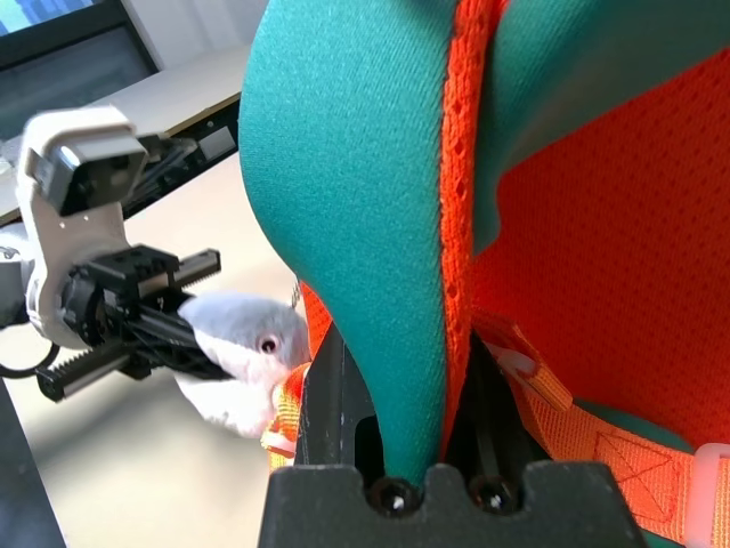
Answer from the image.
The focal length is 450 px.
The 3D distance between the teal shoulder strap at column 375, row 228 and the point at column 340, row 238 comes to 0.7 cm.
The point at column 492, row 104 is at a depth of 6.8 cm.
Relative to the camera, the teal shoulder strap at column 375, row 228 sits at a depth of 7.2 cm.
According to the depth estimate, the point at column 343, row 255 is 7.6 cm from the camera.
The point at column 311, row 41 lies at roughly 7.0 cm from the camera.
